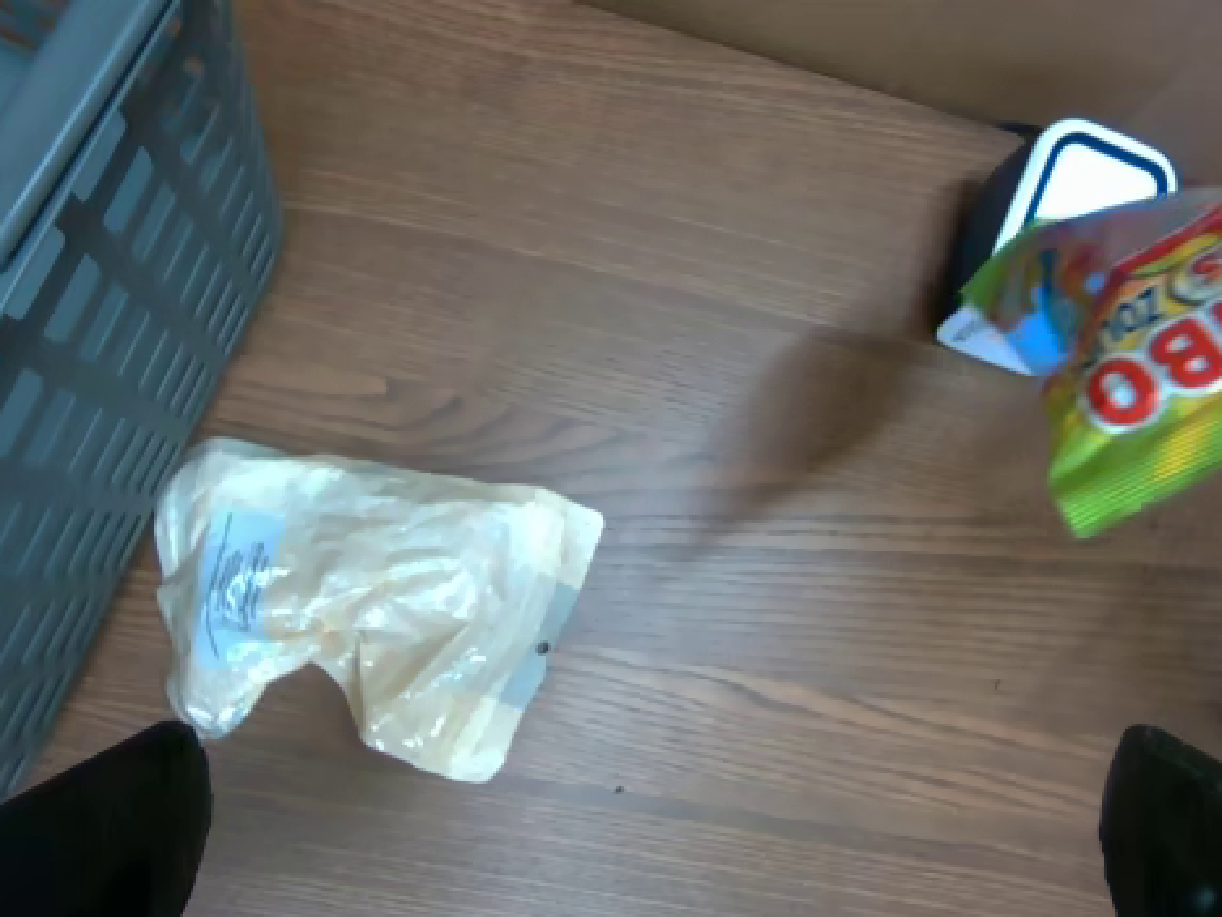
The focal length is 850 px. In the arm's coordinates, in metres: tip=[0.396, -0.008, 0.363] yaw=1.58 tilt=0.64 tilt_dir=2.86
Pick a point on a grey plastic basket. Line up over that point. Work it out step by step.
Grey plastic basket: pixel (45, 210)
Spot straight below the gripper: (497, 640)
Gap right in the image ~ -0.117 m
Gap up in the image ~ 0.106 m
Image right, in the arm's axes = (cos(yaw), sin(yaw)) = (cos(1.58), sin(1.58)) = (-0.009, 1.000)
Image up, in the arm's axes = (-sin(yaw), cos(yaw)) = (-1.000, -0.009)
Move = gap right * image right + gap up * image up = -0.117 * (-0.009, 1.000) + 0.106 * (-1.000, -0.009) = (-0.105, -0.118) m
Goal = tip + move = (0.396, -0.008) + (-0.105, -0.118) = (0.291, -0.126) m
Distance to move = sqrt((-0.105)**2 + (-0.118)**2) = 0.158 m
Lined up to begin with (within 0.02 m)? 0.158 >= 0.02, so no
